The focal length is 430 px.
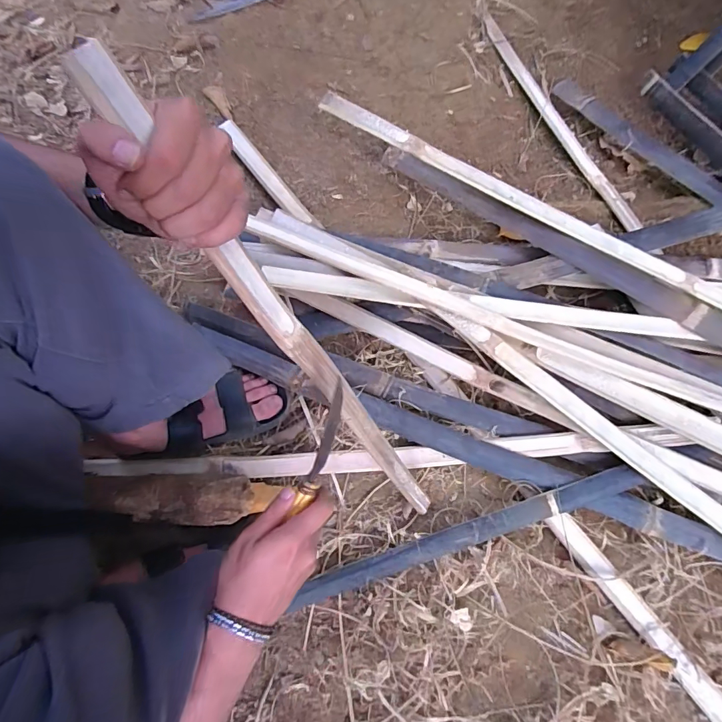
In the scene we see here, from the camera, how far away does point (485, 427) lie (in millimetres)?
609

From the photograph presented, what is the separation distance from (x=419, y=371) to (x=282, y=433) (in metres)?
0.222

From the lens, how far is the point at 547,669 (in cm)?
54.1

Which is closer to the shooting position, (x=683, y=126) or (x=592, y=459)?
(x=592, y=459)

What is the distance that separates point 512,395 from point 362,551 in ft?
0.983

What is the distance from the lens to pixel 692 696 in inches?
20.38

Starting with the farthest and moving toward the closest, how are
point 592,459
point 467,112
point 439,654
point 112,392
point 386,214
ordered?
point 467,112 > point 386,214 > point 592,459 > point 439,654 > point 112,392

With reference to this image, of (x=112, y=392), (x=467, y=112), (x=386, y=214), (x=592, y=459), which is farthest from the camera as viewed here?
(x=467, y=112)

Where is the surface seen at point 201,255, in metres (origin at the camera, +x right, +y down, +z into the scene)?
(-0.271, -0.179, 0.724)

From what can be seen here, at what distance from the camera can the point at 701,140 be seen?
30.51 inches

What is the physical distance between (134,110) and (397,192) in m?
0.587

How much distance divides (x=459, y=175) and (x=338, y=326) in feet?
0.982

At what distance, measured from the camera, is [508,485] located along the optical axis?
1.937 ft

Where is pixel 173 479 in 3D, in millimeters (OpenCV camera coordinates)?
(-260, 164, 592)

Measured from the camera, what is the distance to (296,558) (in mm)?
377

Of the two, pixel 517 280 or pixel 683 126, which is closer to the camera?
pixel 517 280

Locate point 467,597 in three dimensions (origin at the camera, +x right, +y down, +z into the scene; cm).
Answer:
(13.9, 30.8, 55.5)

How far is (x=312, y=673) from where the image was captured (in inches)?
21.52

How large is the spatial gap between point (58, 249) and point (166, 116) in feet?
0.415

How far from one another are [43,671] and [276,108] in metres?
0.880

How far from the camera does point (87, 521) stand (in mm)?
494

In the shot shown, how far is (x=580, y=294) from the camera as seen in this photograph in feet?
2.320

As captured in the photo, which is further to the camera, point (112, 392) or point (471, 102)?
point (471, 102)
